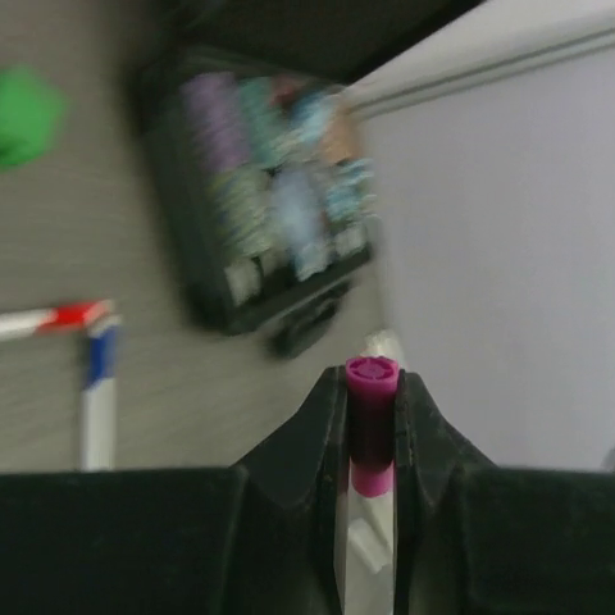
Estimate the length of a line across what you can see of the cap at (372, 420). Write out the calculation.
Actual size ≈ 3.2 cm
Endpoints: (372, 356), (372, 496)
Apparent size = 496 - 356 = 140 px
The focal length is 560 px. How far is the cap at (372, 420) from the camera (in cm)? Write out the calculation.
Depth = focal length · actual size / apparent size = 560 · 3.2 / 140 = 12.8 cm
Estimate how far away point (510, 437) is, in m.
0.854
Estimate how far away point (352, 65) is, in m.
0.624
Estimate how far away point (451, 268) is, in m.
0.867
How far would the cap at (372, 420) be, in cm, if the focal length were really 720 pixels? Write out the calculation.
Depth = focal length · actual size / apparent size = 720 · 3.2 / 140 = 16.5 cm
